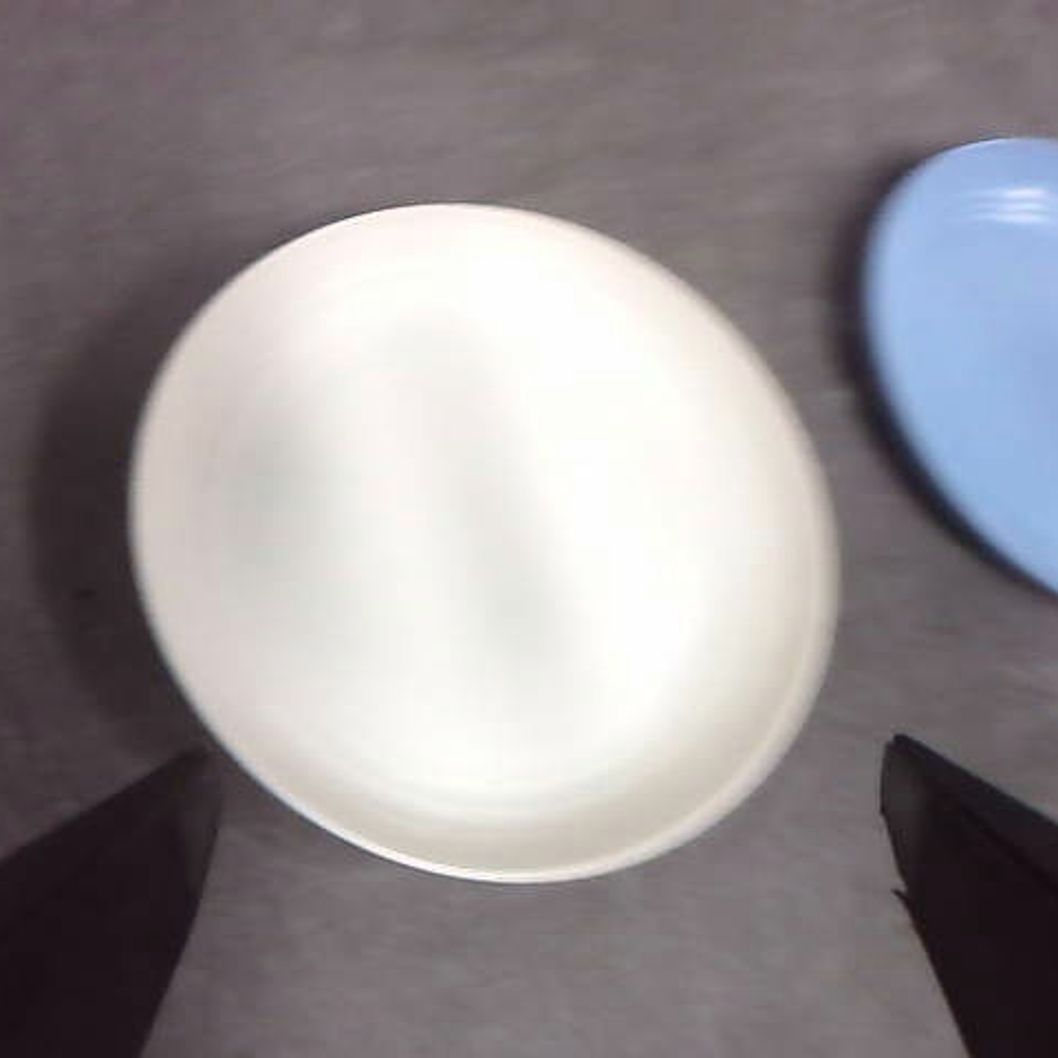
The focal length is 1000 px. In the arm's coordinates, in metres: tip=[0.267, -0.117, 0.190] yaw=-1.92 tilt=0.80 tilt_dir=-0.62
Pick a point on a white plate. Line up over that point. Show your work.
White plate: pixel (483, 541)
Going straight down, the gripper lands at: (410, 870)
Gap right in the picture: about 0.020 m
Gap up in the picture: about 0.098 m
Picture right, in the arm's axes = (cos(yaw), sin(yaw)) = (cos(-1.92), sin(-1.92)) = (-0.342, -0.940)
Picture up, in the arm's axes = (-sin(yaw), cos(yaw)) = (0.940, -0.342)
Move = gap right * picture right + gap up * picture up = 0.020 * (-0.342, -0.940) + 0.098 * (0.940, -0.342) = (0.085, -0.052) m
New position = tip + move = (0.267, -0.117) + (0.085, -0.052) = (0.352, -0.169) m
Length of the move = sqrt(0.085^2 + (-0.052)^2) = 0.100 m
Lined up already (within 0.02 m)? 0.100 >= 0.02, so no
